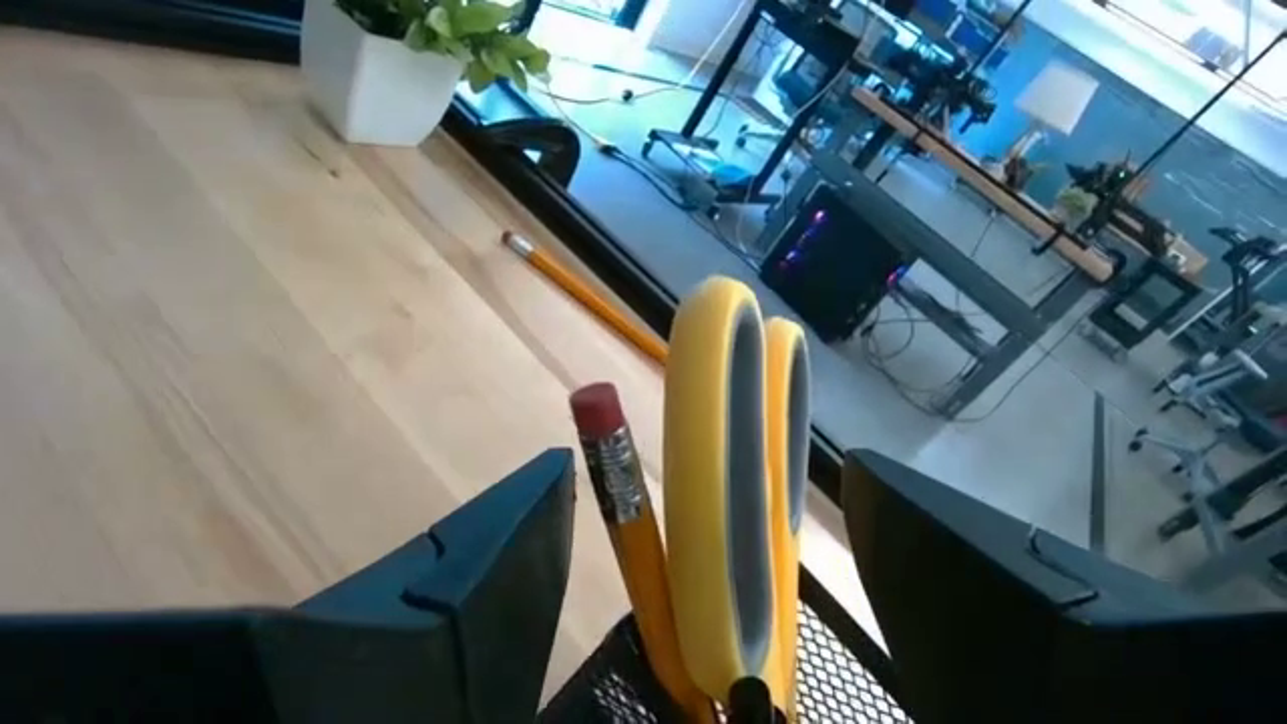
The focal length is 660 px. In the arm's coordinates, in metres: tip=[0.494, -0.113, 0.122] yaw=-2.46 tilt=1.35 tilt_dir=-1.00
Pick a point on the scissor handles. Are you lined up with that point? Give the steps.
Scissor handles: at (702, 473)
Where the gripper would land if it went straight down: below the image
Error right in the image ≈ -0.012 m
Error up in the image ≈ -0.016 m (as if seen from straight overhead; perspective puts the point's pixel above the landing spot)
Image right, in the arm's axes = (cos(yaw), sin(yaw)) = (cos(-2.46), sin(-2.46)) = (-0.777, -0.630)
Image up, in the arm's axes = (-sin(yaw), cos(yaw)) = (0.630, -0.777)
Move = error right * image right + error up * image up = -0.012 * (-0.777, -0.630) + (-0.016) * (0.630, -0.777) = (-0.001, 0.020) m
New position = tip + move = (0.494, -0.113) + (-0.001, 0.020) = (0.493, -0.093) m
Length of the move = sqrt((-0.001)^2 + 0.020^2) = 0.02002 m
Lined up (within 0.02 m)? 0.02002 >= 0.02, so no
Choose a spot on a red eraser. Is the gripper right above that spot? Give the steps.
Red eraser: at (598, 411)
Where the gripper would land if it went straight down: below the image
Error right in the image ≈ -0.026 m
Error up in the image ≈ -0.010 m (as if seen from straight overhead; perspective puts the point's pixel above the landing spot)
Image right, in the arm's axes = (cos(yaw), sin(yaw)) = (cos(-2.46), sin(-2.46)) = (-0.777, -0.630)
Image up, in the arm's axes = (-sin(yaw), cos(yaw)) = (0.630, -0.777)
Move = error right * image right + error up * image up = -0.026 * (-0.777, -0.630) + (-0.010) * (0.630, -0.777) = (0.014, 0.024) m
New position = tip + move = (0.494, -0.113) + (0.014, 0.024) = (0.508, -0.089) m
Length of the move = sqrt(0.014^2 + 0.024^2) = 0.028 m
Lined up (within 0.02 m)? 0.028 >= 0.02, so no
